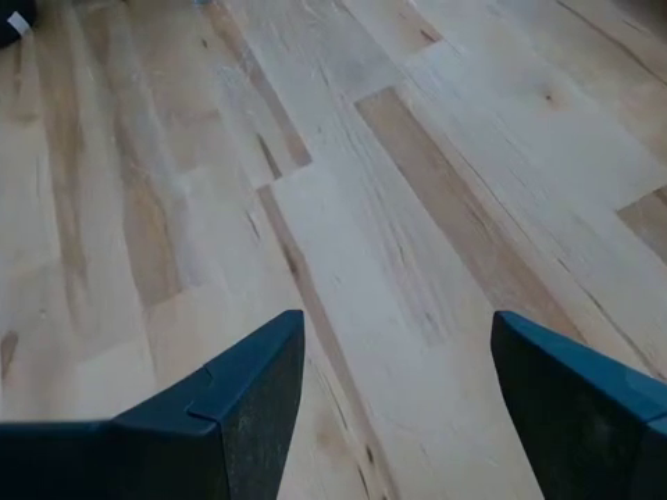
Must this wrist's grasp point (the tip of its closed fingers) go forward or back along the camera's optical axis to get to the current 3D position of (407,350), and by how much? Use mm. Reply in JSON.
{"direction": "forward", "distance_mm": 119}

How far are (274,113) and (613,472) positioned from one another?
31.0 cm

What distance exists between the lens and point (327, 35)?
36.1 centimetres

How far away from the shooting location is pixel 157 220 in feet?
0.997

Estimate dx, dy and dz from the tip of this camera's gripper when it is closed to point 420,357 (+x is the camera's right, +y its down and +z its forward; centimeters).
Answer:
(2.7, 3.5, 11.6)

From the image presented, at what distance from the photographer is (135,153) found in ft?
1.114

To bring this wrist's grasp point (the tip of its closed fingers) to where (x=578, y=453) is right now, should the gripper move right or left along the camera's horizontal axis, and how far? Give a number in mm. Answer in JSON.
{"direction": "right", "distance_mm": 23}

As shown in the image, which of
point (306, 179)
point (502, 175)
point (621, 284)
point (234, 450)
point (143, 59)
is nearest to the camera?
point (234, 450)

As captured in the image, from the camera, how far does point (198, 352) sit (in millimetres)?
252

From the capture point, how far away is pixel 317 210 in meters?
0.281

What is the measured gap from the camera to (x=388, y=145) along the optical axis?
0.965 ft

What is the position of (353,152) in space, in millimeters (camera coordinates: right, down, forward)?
(14, -64, 297)

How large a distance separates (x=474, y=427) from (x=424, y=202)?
12.8 centimetres

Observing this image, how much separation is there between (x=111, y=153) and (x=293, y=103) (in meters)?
0.141

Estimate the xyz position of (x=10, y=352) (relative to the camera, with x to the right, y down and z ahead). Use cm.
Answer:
(-19.2, 6.1, 27.7)

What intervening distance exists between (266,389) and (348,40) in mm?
335

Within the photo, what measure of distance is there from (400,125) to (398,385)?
0.170m

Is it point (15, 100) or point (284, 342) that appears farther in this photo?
point (15, 100)

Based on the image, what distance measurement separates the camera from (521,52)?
31.0cm

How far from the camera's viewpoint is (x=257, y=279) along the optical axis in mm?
266

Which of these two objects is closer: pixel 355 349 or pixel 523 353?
pixel 523 353

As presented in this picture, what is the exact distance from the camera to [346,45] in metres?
0.350

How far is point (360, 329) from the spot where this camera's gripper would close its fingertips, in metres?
0.132

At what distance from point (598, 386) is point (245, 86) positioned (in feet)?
1.109

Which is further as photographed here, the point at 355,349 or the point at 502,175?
the point at 502,175

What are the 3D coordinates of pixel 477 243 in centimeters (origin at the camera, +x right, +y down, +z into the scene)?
(8.0, -0.3, 24.8)

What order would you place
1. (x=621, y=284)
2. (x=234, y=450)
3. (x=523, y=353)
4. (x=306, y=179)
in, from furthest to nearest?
(x=306, y=179) → (x=621, y=284) → (x=523, y=353) → (x=234, y=450)
